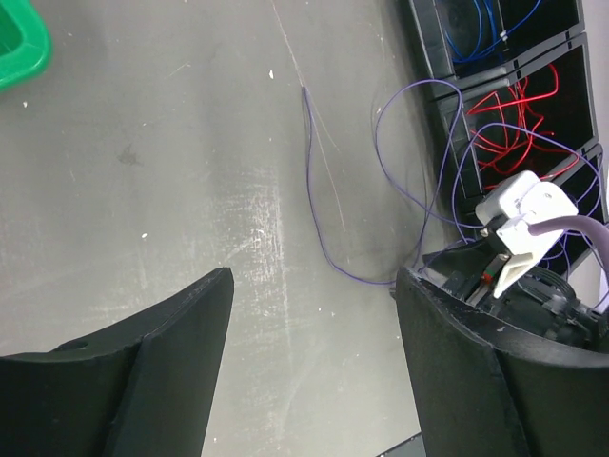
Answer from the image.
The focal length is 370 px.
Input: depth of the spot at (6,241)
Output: ~0.230 m
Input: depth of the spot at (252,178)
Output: ~0.305 m
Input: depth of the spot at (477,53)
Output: ~0.414 m
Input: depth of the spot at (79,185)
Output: ~0.246 m
